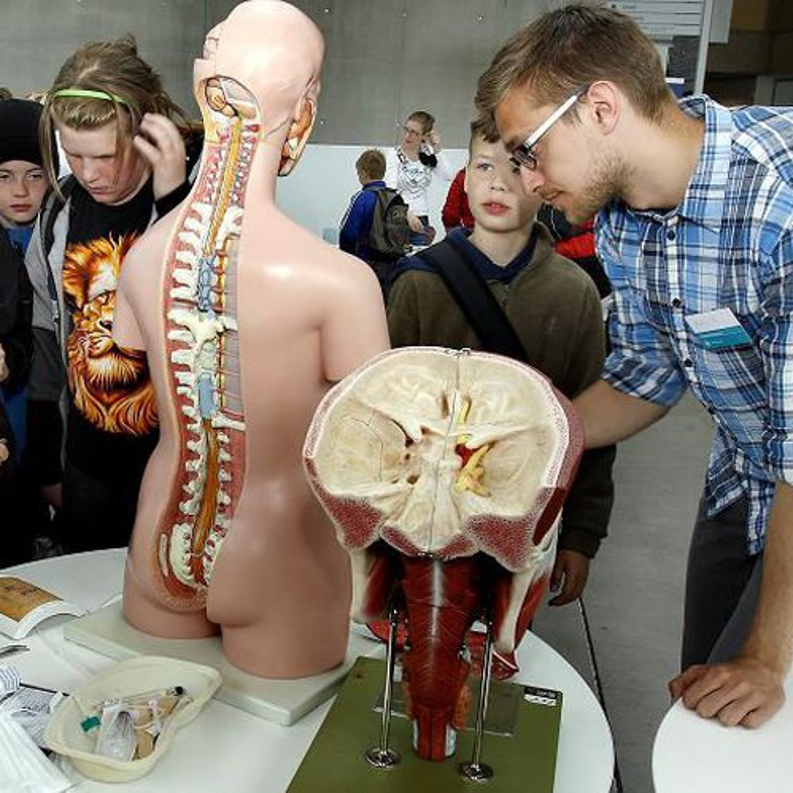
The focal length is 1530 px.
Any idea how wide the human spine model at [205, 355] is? 0.08 m.
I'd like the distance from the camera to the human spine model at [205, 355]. 1.81 m.
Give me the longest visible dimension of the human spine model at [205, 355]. 0.62 m.
